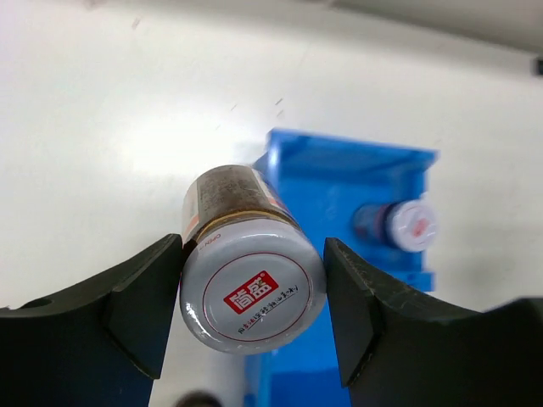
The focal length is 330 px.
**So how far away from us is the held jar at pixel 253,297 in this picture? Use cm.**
12.9 centimetres

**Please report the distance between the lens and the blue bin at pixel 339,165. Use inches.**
17.2 inches

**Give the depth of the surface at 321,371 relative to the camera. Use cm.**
44.9 centimetres

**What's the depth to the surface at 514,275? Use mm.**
556 millimetres

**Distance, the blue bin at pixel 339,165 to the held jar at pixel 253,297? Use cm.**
33.7 centimetres

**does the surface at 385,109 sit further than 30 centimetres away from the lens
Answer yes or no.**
yes

